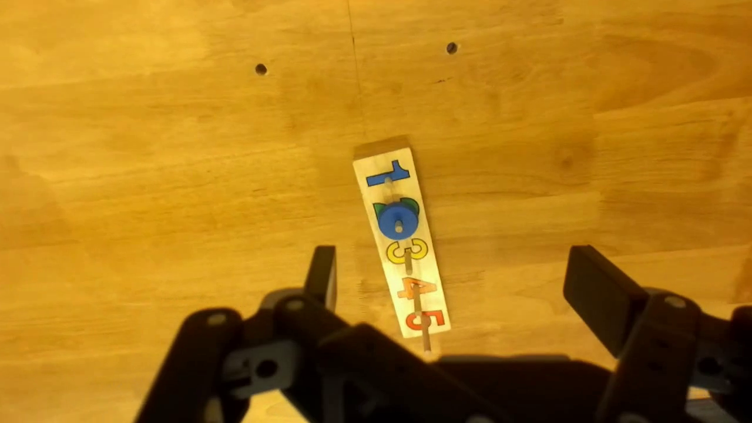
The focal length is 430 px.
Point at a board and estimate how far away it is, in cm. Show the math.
Pixel: (395, 272)
Edge pixels: (380, 259), (432, 246)
Span in the image = sqrt((432 - 380)^2 + (259 - 246)^2) = 54 px
Physical span: about 5.4 cm
Depth = focal length * physical span / span in the image = 430 * 5.4 / 54 = 43.0 cm
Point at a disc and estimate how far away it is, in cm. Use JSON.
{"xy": [388, 220], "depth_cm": 40.4}
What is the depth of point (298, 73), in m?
0.36
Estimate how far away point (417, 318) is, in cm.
46.9
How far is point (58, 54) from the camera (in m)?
0.36
